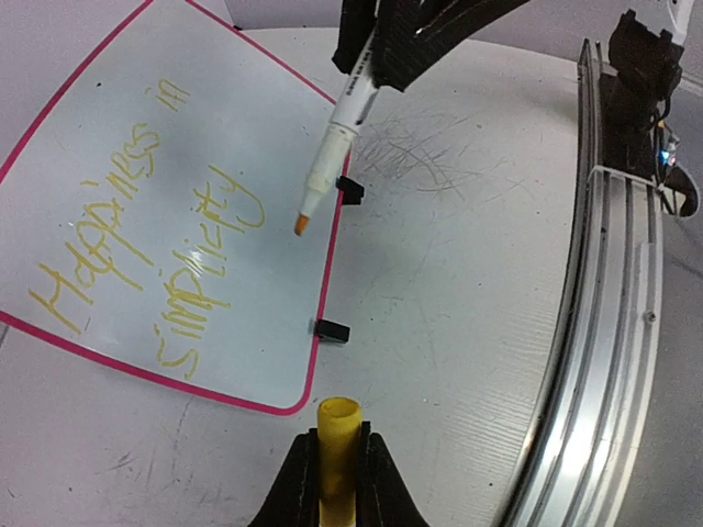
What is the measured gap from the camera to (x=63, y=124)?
0.202 m

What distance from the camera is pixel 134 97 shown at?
245 mm

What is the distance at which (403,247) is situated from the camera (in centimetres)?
37.4

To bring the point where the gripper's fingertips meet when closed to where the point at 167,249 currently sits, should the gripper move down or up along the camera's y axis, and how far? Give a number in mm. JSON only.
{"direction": "up", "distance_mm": 57}

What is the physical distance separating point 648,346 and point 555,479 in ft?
0.486

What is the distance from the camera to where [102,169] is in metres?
0.216

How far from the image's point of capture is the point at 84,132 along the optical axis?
212 mm

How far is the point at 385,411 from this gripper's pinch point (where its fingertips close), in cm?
22.4

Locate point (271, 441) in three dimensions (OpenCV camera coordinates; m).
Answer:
(-0.063, 0.166, 0.303)

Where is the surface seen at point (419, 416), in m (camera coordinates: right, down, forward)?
(0.065, 0.135, 0.292)

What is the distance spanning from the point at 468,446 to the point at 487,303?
13.1 centimetres

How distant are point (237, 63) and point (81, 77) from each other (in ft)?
0.523

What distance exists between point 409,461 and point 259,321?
6.67 inches

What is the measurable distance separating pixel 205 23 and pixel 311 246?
257 mm

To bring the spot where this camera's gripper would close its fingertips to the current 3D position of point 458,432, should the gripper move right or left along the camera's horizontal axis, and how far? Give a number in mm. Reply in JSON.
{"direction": "right", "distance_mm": 97}

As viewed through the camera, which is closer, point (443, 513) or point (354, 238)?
point (443, 513)

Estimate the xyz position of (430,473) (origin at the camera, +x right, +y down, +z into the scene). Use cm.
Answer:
(7.2, 17.8, 26.6)

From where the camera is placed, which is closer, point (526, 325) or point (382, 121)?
point (526, 325)

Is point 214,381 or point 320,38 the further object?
point 320,38

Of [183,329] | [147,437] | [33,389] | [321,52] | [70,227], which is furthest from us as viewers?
[321,52]

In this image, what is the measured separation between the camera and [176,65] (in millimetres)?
279

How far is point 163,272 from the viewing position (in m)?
0.236

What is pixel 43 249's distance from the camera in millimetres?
177

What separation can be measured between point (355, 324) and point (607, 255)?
0.264 meters

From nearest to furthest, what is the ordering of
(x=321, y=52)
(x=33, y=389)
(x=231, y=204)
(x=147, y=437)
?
(x=231, y=204) → (x=147, y=437) → (x=33, y=389) → (x=321, y=52)

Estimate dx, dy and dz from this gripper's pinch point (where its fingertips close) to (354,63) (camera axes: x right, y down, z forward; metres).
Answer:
(0.004, -0.112, 0.012)

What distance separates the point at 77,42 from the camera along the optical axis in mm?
454
